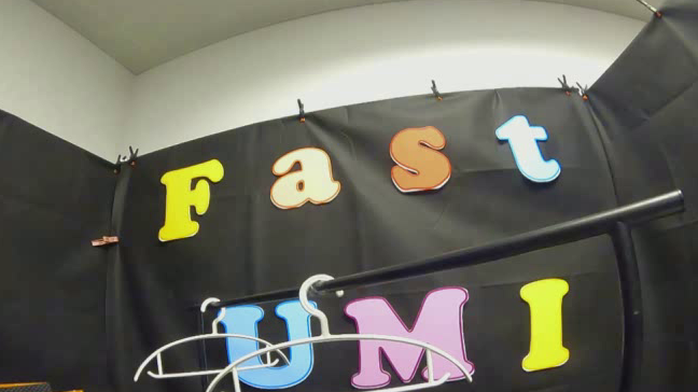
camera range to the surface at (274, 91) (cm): 172.6
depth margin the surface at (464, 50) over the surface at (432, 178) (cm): 65.9
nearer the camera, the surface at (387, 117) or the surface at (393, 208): surface at (393, 208)
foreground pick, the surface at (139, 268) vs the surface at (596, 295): surface at (596, 295)
